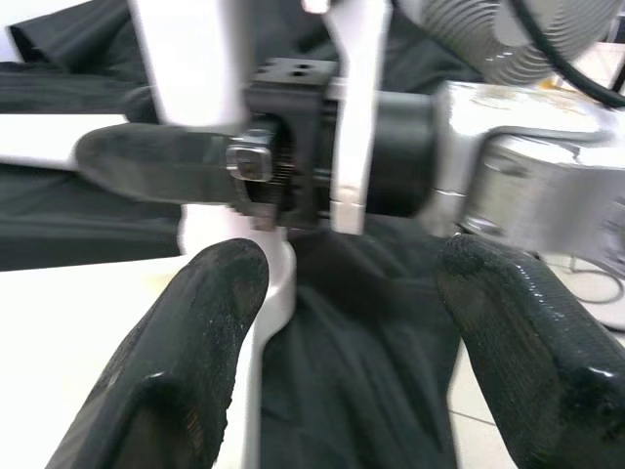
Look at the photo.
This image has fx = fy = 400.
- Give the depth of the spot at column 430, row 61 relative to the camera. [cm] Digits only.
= 42.2
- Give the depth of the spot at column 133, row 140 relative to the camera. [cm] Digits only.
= 11.5
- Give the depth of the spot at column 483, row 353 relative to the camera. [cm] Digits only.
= 7.7
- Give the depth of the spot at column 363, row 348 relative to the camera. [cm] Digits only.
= 18.7
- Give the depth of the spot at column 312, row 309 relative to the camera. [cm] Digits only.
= 20.3
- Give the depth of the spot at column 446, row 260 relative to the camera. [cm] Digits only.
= 9.7
